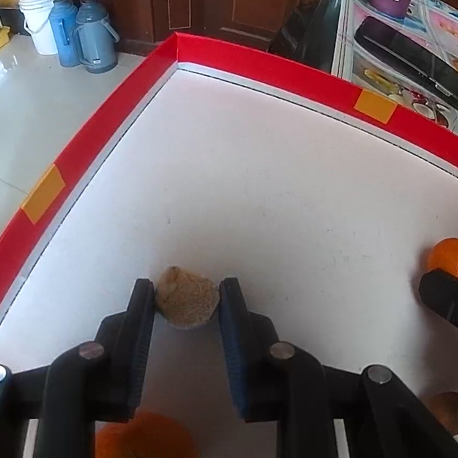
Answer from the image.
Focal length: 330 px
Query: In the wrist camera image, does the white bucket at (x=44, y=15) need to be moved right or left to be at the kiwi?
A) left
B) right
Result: B)
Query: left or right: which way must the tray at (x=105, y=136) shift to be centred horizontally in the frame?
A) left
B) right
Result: B)
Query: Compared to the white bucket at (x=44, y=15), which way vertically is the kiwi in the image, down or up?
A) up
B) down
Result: B)
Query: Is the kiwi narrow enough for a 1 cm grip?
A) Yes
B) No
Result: B)
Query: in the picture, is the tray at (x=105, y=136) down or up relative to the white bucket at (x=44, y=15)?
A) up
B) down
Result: B)
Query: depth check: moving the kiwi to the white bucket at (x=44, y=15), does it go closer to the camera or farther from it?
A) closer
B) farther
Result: B)
